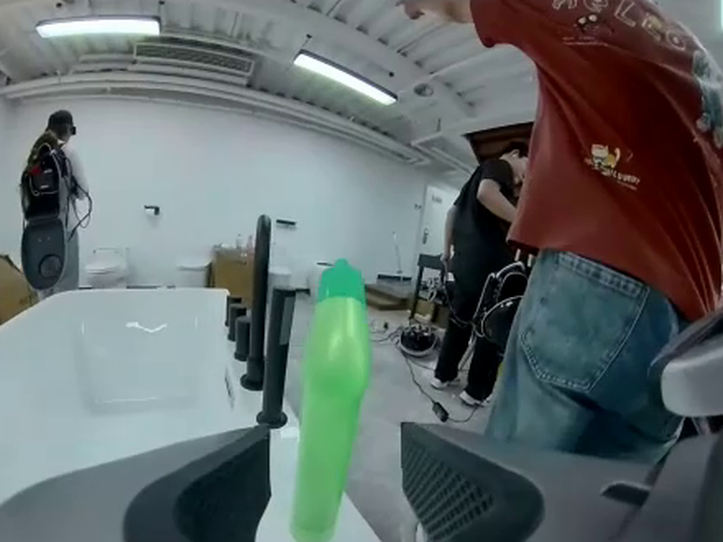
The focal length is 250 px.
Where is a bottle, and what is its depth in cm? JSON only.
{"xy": [332, 401], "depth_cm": 12.9}
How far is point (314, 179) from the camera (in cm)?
322.4
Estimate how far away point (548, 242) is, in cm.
27.9
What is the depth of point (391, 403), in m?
1.295
